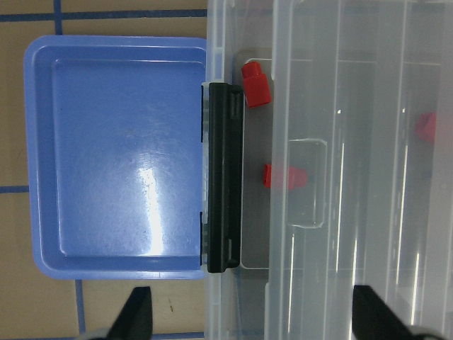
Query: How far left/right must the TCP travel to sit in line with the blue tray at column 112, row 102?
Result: 7.0 inches to the left.
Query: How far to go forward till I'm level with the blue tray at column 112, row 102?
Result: 12.5 inches.
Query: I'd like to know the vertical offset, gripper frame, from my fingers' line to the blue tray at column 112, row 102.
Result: 4.8 inches up.
